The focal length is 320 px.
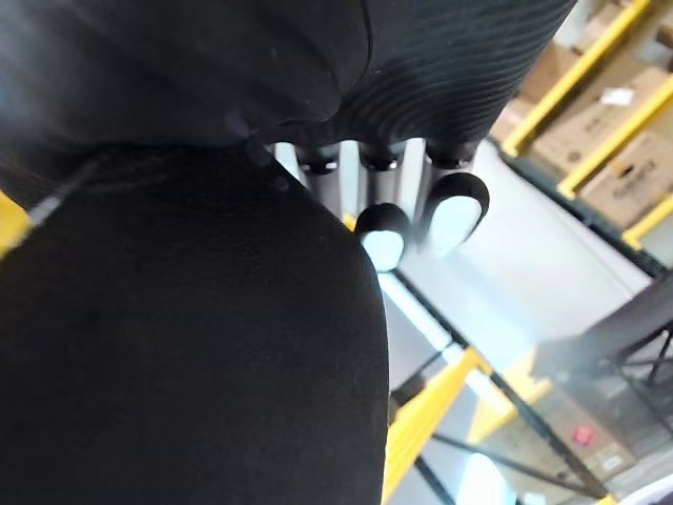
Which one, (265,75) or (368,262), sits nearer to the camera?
(265,75)

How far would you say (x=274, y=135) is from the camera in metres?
0.085

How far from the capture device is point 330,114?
0.067 metres

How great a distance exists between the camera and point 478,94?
72mm

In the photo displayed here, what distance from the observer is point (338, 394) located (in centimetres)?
6.7

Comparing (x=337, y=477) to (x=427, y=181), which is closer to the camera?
(x=337, y=477)

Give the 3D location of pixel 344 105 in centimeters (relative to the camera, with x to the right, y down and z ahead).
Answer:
(0.4, -4.1, 8.1)

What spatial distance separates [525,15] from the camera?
0.191 ft

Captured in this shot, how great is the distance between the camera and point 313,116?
66 millimetres

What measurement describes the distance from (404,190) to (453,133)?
0.035 meters

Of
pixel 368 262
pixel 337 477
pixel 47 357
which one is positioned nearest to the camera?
pixel 47 357

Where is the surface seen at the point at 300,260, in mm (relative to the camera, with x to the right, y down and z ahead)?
(-6, -1, 70)

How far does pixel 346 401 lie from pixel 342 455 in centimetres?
1.0

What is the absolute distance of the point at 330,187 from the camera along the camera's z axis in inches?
4.70

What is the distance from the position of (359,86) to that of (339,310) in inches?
2.03

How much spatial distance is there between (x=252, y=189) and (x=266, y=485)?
0.183ft

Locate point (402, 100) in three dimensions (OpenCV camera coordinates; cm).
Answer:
(1.8, -4.0, 7.6)

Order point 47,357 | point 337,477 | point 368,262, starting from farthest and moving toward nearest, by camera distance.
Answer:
point 368,262, point 337,477, point 47,357

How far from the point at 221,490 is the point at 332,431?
23 mm

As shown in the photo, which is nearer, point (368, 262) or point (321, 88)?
point (321, 88)

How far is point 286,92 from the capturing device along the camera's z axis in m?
0.058

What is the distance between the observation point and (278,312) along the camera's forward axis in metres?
0.063

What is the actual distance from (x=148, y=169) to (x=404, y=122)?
6.3cm
